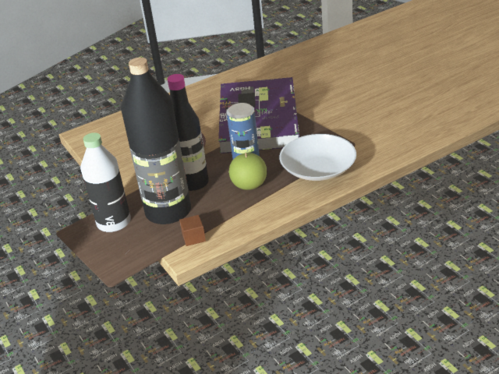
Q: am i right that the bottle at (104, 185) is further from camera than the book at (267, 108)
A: no
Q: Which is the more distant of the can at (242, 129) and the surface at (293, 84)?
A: the surface at (293, 84)
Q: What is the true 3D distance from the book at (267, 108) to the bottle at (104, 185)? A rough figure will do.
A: 0.5 m
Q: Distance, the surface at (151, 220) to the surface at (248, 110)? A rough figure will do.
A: 0.3 m
